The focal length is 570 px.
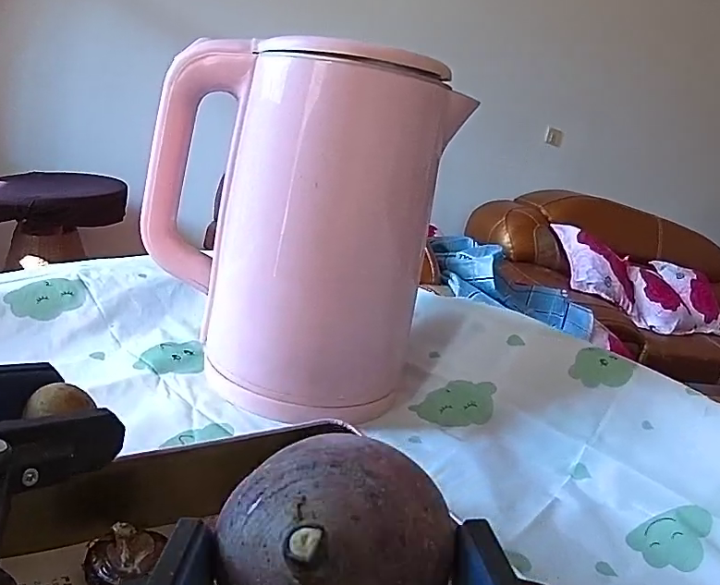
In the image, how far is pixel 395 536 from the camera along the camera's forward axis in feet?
0.315

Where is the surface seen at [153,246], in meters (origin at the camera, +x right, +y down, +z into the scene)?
(-0.138, -0.034, 0.368)

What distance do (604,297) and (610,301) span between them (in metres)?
0.032

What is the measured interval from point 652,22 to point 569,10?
0.637 meters

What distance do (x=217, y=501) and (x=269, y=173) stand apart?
0.607 ft

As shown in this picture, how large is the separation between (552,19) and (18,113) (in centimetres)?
253.6

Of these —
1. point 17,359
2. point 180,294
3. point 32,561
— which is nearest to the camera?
point 32,561

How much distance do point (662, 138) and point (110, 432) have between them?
3570 millimetres

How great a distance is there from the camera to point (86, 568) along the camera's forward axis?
6.94 inches

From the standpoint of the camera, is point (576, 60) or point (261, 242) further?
point (576, 60)

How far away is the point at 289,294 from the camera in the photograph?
33.2cm

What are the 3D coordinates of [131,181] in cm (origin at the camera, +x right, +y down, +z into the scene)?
(-95.1, -49.6, 224.5)

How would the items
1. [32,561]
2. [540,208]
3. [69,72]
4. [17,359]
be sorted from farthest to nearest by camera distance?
[540,208] > [69,72] > [17,359] > [32,561]

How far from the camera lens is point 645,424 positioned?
0.346 meters

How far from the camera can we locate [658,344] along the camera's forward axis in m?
2.176

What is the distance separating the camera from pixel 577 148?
285.6 centimetres

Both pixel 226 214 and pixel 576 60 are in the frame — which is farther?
pixel 576 60

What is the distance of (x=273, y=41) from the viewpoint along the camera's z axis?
1.011ft

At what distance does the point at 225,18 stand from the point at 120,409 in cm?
225.9

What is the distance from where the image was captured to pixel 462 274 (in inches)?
55.65

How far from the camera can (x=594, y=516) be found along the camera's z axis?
11.92 inches

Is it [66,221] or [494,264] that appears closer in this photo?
[494,264]

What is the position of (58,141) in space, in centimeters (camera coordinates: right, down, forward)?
(-123.4, -67.6, 208.5)
